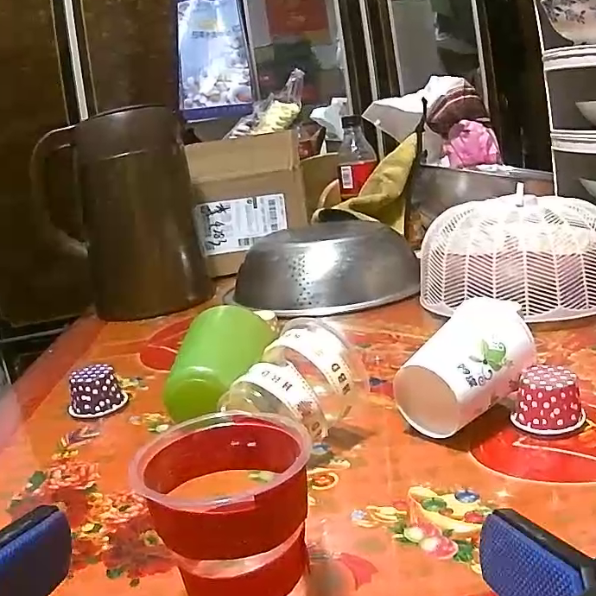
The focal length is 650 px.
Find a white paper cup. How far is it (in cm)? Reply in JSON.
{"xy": [465, 367], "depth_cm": 36.3}
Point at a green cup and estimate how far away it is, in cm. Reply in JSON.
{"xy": [214, 360], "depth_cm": 41.5}
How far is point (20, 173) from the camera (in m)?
1.28
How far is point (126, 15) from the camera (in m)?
1.19
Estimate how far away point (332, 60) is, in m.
1.26
